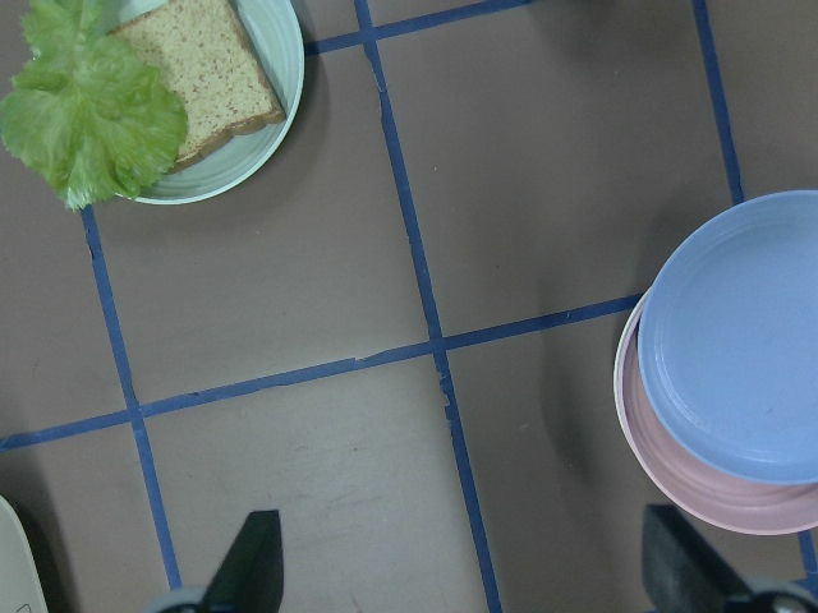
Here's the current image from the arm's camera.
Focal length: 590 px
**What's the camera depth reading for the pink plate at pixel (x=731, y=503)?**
43.2 cm

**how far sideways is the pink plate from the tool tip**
21.9 cm to the right

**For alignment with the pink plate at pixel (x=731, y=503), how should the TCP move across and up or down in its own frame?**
21.9 cm to the right; 11.5 cm down

